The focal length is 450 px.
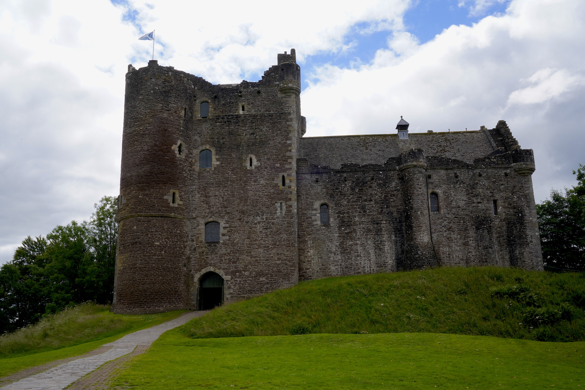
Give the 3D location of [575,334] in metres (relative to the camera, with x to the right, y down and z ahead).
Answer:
(11.61, 5.72, 18.61)

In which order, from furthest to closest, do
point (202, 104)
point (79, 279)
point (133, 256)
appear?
point (79, 279) → point (202, 104) → point (133, 256)

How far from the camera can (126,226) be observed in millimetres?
27609

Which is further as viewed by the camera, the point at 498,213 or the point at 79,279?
the point at 79,279

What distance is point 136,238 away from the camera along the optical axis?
2712 centimetres

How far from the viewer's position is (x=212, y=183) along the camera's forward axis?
1192 inches

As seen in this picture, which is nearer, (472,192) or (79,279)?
(472,192)

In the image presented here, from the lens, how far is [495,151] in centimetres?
3256

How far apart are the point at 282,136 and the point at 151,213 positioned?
9.92m

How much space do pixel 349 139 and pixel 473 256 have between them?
12.5 m

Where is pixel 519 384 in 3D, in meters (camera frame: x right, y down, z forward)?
(5.87, 4.90, 11.70)

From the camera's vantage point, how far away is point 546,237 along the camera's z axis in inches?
1495

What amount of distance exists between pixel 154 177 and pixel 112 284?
17614 millimetres

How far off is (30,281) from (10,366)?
108ft

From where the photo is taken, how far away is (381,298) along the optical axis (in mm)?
22969

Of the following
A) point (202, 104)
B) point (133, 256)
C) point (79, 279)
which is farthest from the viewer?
point (79, 279)

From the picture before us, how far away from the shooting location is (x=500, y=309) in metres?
20.9

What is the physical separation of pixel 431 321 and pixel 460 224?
11.4 metres

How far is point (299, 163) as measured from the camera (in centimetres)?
3155

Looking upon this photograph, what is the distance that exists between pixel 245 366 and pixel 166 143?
18.6 meters

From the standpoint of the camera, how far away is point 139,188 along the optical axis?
27.9 m

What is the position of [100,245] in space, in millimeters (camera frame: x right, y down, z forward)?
(-17814, 4690, 42031)

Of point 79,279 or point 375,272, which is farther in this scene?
point 79,279
